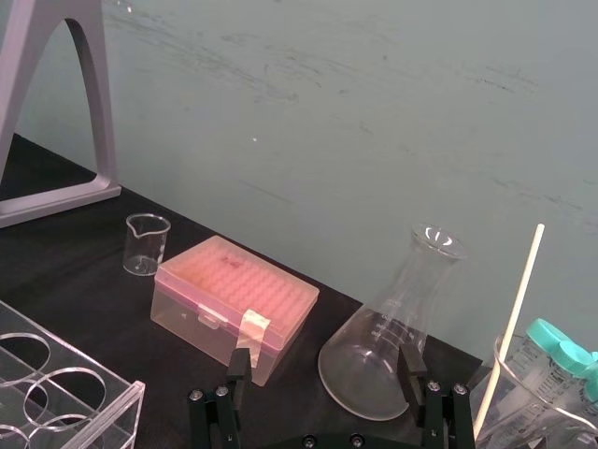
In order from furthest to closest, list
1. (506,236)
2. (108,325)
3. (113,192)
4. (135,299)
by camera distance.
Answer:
1. (506,236)
2. (113,192)
3. (135,299)
4. (108,325)

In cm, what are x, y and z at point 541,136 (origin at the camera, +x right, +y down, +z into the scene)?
(35.4, -14.0, 54.1)

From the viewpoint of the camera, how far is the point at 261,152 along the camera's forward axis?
69.5cm

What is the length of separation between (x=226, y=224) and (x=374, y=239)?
1.013 feet

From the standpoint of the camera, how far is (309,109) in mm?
639

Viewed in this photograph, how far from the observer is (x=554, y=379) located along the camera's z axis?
25.1cm

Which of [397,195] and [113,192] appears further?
[397,195]

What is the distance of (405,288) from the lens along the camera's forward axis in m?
0.264

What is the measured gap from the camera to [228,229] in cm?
77.9

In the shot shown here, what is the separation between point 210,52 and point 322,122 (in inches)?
9.56

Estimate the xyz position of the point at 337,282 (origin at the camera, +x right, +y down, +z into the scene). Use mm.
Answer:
(70, 102, 732)

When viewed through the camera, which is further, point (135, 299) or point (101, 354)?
point (135, 299)

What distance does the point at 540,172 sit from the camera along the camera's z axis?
55.6cm

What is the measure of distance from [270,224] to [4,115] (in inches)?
18.97

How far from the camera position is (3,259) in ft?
1.016

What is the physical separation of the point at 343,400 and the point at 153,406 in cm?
13.9

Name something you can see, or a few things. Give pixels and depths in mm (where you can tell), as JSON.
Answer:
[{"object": "flask", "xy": [378, 347], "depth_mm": 272}, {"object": "capped vials", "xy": [560, 349], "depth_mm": 246}, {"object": "glass", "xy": [533, 403]}, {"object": "thin pale stick", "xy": [514, 310], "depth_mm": 280}]

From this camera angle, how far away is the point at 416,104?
581 mm
